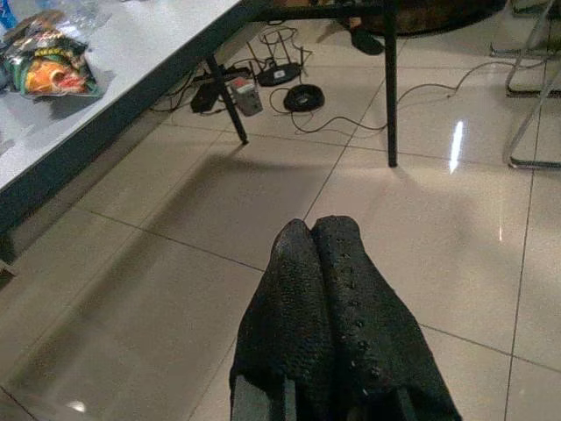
(1) What depth does the camera see the spot at pixel x=497, y=324 at?
Solution: Maybe 0.753 m.
(2) What depth does the camera see the spot at pixel x=33, y=274 at?
Solution: Maybe 1.123 m.
(3) What depth does the camera see the spot at pixel x=362, y=175 at?
Solution: Maybe 1.097 m.
(4) What depth does the camera see the spot at pixel x=85, y=284 at?
Solution: Maybe 1.053 m.
(5) What depth does the camera see the spot at pixel x=34, y=390 at?
Solution: Maybe 0.862 m.
(6) What depth does the camera see the spot at pixel x=32, y=67 at?
Solution: Maybe 0.201 m.
